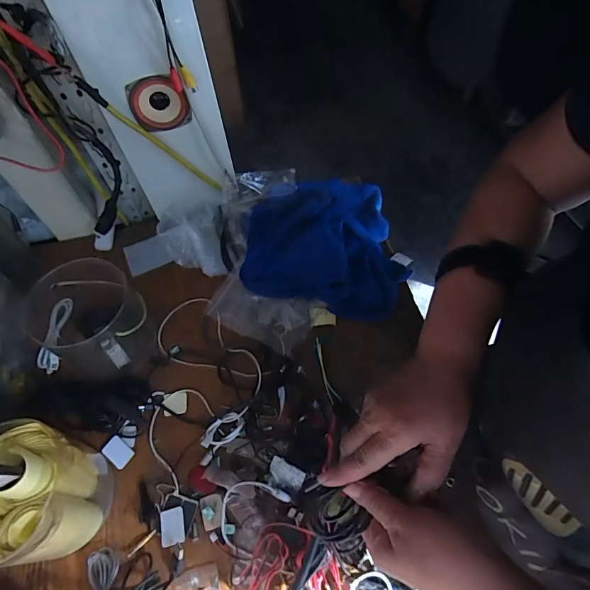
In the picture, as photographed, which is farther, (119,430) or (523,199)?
(119,430)

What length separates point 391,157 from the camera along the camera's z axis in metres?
1.790

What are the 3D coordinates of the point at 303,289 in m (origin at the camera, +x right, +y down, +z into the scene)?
(0.012, -0.008, 0.575)

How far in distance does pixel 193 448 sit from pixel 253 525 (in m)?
0.116

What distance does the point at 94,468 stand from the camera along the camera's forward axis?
486 millimetres

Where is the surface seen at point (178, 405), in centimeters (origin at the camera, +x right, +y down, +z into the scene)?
(-15.4, 14.6, 52.9)

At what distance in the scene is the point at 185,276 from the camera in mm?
647

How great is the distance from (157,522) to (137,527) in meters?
0.023

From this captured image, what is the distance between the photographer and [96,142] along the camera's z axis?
0.569m

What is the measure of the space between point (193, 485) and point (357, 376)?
9.63 inches

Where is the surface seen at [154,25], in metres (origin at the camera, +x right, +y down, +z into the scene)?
(-0.161, -0.308, 0.457)

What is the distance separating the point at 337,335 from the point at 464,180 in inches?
54.87

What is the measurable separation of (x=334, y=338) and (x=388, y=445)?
0.917ft

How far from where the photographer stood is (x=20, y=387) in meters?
0.518

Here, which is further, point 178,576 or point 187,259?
point 187,259

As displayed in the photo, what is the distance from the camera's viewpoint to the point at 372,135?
1.890 m

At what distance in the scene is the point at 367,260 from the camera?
59.7 cm

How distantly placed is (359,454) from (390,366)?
9.89 inches

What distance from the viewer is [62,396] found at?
1.667 feet

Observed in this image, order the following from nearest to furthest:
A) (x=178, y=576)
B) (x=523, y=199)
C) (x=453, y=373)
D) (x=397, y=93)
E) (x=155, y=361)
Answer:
(x=453, y=373) → (x=523, y=199) → (x=178, y=576) → (x=155, y=361) → (x=397, y=93)

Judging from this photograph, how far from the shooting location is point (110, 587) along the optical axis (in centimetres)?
43.1

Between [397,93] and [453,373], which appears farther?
[397,93]

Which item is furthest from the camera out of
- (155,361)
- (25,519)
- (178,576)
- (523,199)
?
(155,361)
